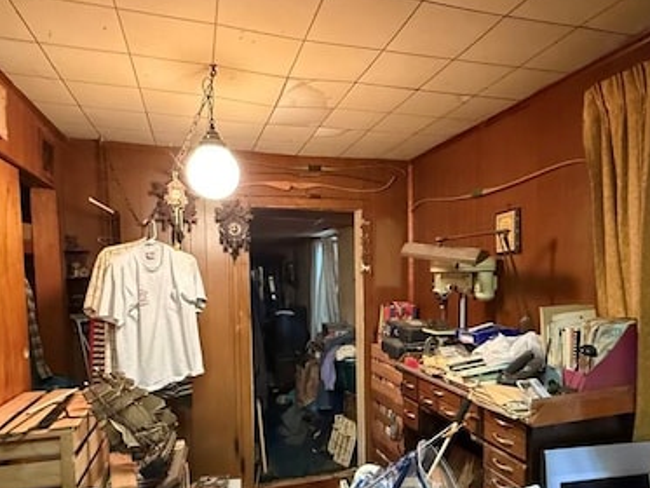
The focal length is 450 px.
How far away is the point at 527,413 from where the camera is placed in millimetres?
1631

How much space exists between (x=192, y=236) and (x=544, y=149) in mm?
2333

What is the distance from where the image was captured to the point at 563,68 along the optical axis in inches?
87.0

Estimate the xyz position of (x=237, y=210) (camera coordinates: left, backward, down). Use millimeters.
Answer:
(627, -3378, -219)

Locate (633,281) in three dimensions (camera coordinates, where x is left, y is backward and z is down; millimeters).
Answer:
(-1254, -1806, 162)

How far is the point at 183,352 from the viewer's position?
2847mm

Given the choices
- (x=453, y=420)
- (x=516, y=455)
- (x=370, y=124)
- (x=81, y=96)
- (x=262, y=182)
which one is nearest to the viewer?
(x=516, y=455)

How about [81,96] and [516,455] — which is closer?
[516,455]

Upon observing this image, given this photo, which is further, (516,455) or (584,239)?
(584,239)

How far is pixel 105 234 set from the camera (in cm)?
327

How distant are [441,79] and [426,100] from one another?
0.86 feet

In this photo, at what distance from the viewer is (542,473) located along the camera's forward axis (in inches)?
62.8

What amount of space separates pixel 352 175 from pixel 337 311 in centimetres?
205

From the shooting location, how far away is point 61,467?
1532 millimetres

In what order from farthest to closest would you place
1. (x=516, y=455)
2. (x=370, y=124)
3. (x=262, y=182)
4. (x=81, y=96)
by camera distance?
(x=262, y=182) → (x=370, y=124) → (x=81, y=96) → (x=516, y=455)

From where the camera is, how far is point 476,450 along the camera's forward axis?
242 cm

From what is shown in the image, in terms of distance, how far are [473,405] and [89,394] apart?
165 cm

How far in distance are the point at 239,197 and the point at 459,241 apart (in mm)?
1621

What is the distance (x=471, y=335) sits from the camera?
2499mm

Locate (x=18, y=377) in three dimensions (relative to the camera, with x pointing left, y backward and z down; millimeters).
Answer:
(1454, -2114, 645)

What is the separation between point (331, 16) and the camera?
1.76 m

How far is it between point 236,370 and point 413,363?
56.7 inches

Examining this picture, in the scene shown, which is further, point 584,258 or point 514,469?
point 584,258
